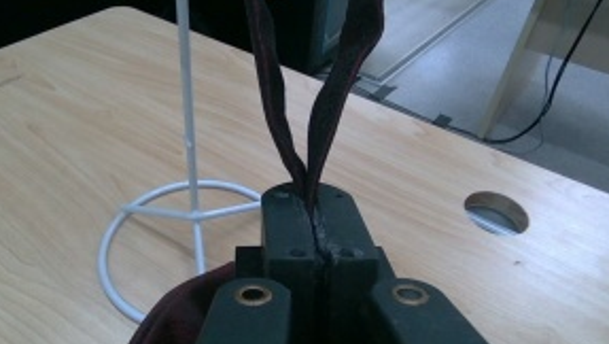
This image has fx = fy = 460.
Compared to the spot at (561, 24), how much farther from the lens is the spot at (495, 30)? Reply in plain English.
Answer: It's 1.05 m deeper.
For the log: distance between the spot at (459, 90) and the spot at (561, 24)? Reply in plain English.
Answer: About 0.60 m, straight-line.
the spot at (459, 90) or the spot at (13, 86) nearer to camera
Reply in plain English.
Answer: The spot at (13, 86) sits closer.
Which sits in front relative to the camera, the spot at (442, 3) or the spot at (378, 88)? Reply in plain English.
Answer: The spot at (378, 88) is in front.
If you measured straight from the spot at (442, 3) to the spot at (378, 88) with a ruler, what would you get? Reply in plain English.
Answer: Approximately 1.05 m.
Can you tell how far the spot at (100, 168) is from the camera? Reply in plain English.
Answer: I'd say 0.38 m.
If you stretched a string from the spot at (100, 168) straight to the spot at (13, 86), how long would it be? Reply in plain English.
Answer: Roughly 0.18 m.
